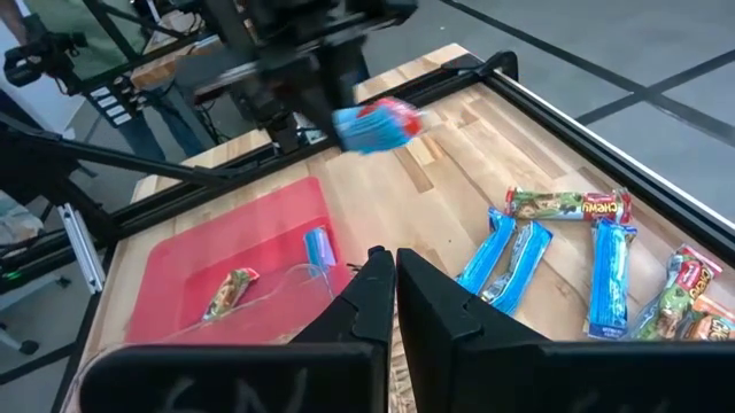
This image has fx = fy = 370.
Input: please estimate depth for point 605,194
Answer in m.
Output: 0.403 metres
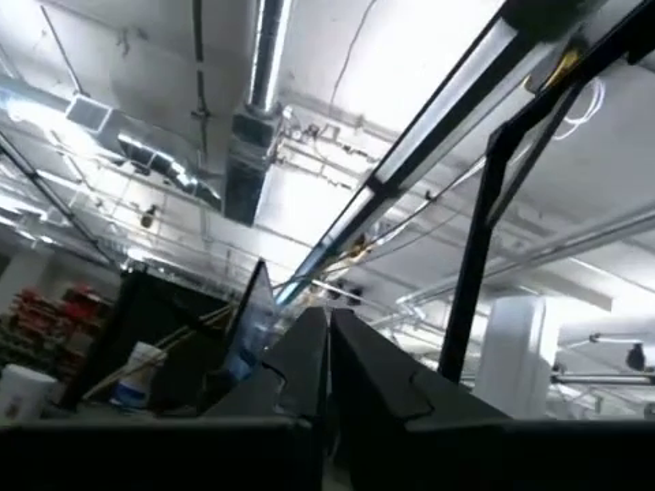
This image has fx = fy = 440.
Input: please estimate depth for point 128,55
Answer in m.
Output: 2.727 metres
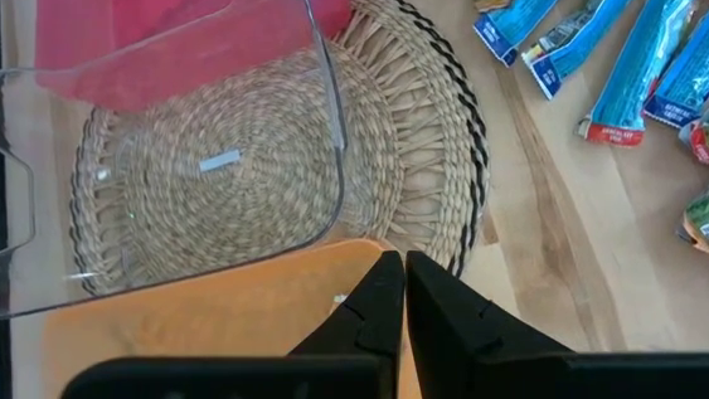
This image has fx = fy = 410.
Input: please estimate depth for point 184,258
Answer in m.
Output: 0.346 metres
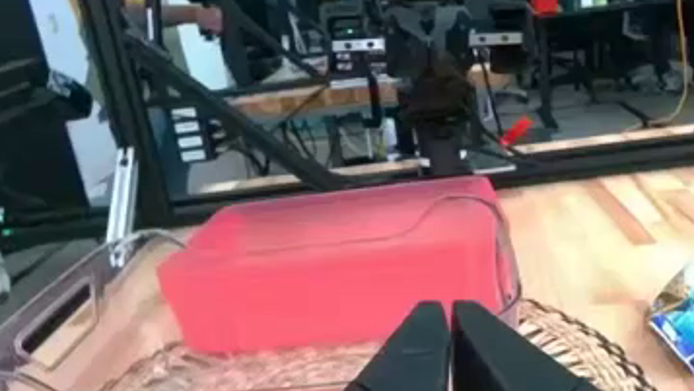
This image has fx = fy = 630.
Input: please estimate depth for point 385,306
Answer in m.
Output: 0.437 metres
